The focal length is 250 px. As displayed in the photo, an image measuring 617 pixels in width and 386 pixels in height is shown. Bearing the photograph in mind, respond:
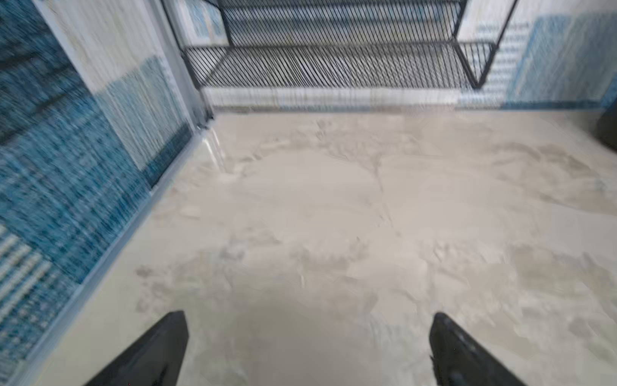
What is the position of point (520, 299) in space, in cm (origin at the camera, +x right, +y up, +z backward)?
(15.9, -7.4, -19.6)

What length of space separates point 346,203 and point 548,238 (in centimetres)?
17.9

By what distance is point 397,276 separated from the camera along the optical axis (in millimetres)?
215

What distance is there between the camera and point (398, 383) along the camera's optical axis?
0.555 feet

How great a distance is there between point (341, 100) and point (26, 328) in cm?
44.2

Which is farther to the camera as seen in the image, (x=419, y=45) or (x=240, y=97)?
(x=240, y=97)

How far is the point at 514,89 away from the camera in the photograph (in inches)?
15.10

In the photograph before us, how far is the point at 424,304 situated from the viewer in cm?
19.9

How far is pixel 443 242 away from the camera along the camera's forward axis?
0.23 metres

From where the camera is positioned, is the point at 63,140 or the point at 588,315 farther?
the point at 63,140

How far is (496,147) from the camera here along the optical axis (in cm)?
31.3

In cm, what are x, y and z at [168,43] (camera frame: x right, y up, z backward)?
(-21.3, 21.2, -37.5)

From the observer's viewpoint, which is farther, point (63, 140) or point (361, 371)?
point (63, 140)

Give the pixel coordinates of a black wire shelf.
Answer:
(335, 39)

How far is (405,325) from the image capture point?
19.1 cm

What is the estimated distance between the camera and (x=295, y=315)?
0.663 ft

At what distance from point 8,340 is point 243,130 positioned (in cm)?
31.3

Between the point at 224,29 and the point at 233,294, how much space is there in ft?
1.13
